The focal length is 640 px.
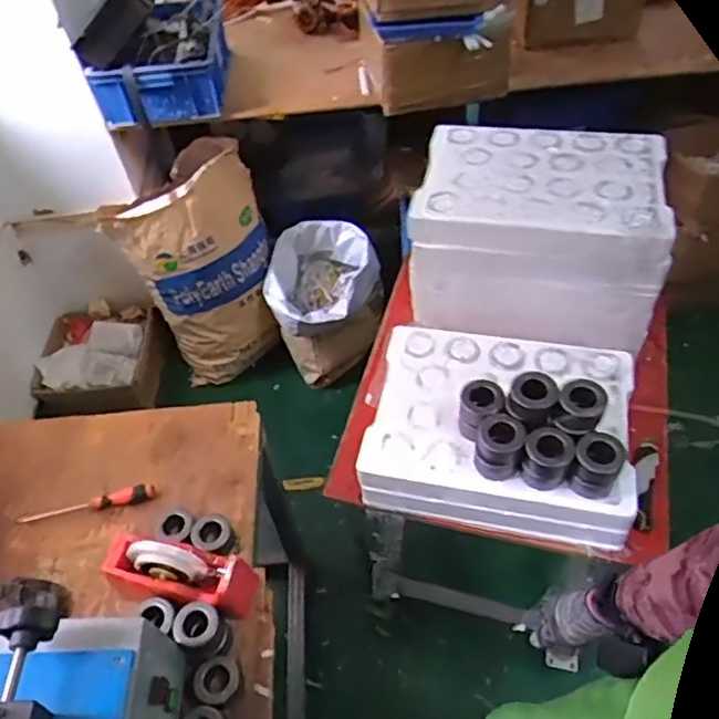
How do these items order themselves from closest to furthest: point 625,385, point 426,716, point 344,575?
point 625,385
point 426,716
point 344,575

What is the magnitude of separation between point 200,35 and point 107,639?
1359mm

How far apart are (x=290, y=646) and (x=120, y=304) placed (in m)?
1.17

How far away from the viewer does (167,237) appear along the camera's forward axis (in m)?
1.59

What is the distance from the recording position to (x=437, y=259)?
1.00 m

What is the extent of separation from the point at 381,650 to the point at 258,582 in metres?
0.65

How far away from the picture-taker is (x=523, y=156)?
1.05 meters

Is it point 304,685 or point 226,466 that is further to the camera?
point 304,685

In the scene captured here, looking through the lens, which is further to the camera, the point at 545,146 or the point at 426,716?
the point at 426,716

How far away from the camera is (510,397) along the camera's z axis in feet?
2.83

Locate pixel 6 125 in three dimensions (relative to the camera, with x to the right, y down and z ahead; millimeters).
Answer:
(-865, -573, 1556)

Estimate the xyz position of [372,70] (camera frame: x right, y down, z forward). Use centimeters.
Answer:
(3.3, -74.5, 163.6)

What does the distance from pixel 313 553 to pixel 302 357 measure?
591 mm

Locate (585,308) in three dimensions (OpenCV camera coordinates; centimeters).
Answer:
(36.0, -8.2, 101.1)

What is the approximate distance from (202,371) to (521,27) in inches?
50.50

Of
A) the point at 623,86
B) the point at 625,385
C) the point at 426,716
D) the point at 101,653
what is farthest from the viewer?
the point at 623,86

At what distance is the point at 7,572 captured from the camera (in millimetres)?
998

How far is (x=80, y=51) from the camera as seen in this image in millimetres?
1426

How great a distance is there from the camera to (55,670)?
0.71 meters

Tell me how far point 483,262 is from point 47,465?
0.81 metres

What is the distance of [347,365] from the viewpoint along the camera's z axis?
6.221 feet

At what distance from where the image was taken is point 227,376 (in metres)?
1.95

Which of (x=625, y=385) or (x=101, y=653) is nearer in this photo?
(x=101, y=653)
